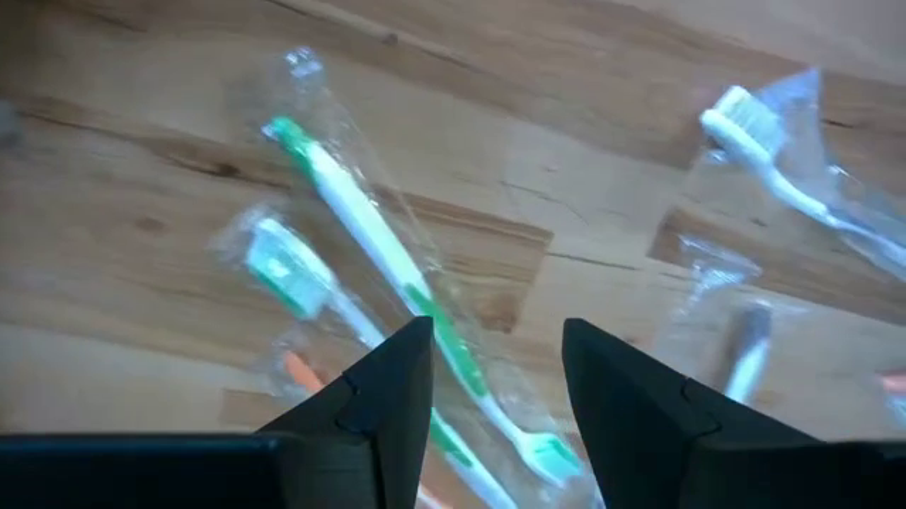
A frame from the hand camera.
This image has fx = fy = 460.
How far to the side of the end effector does the green-handled wrapped toothbrush at x=404, y=283 lie?
Answer: 2.7 cm to the left.
How much reach is still needed along the approach axis to get level with the green-handled wrapped toothbrush at x=404, y=283?
Answer: 4.2 cm.
